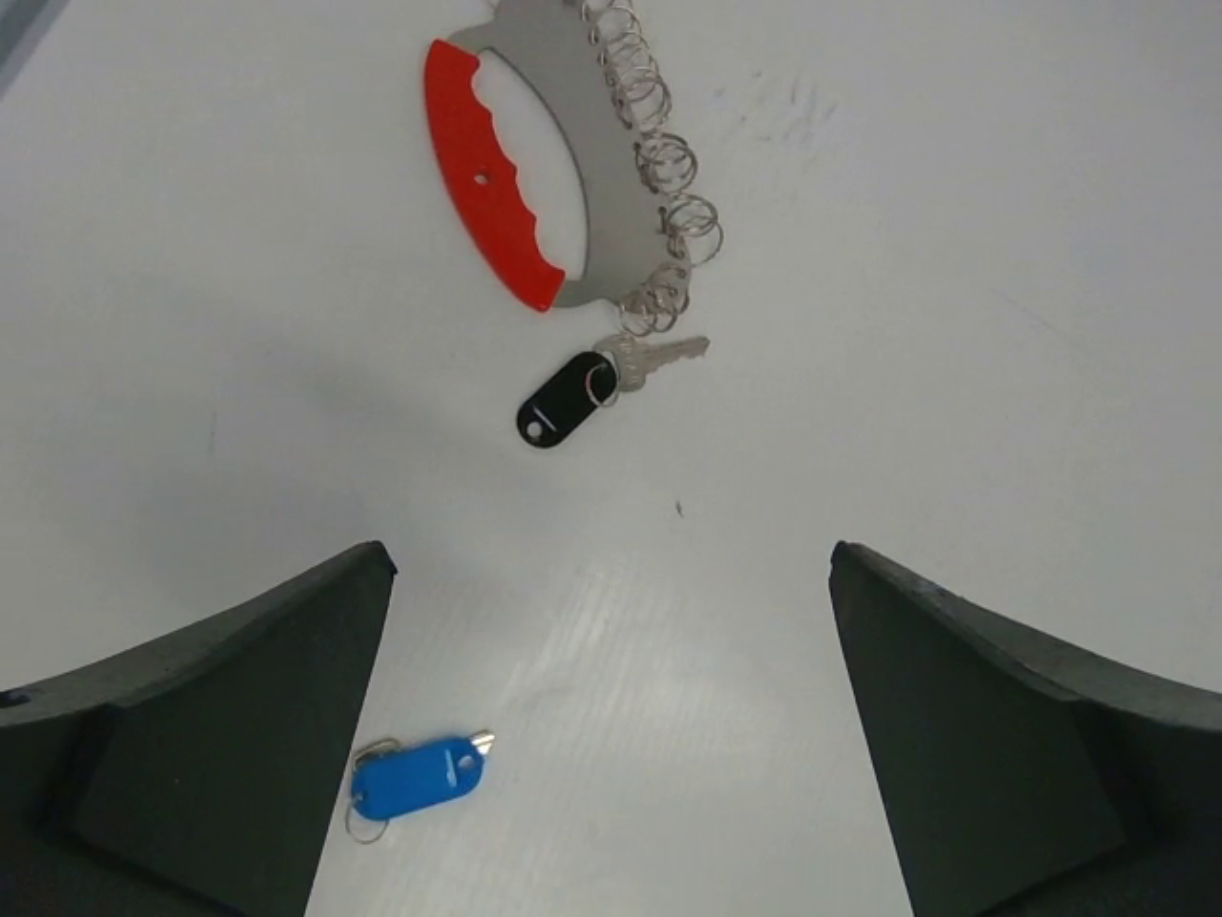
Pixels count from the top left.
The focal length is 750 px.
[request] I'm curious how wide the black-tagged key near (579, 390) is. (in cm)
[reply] ~2.1 centimeters
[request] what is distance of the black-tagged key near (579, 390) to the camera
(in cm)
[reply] ~31.0 centimeters
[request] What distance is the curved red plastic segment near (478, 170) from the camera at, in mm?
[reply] ~309 millimeters
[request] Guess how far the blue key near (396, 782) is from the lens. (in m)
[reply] ~0.276 meters
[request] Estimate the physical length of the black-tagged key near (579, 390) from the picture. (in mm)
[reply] ~49 millimeters
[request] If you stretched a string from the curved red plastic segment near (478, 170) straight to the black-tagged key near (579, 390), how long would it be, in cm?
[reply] ~10.0 centimeters
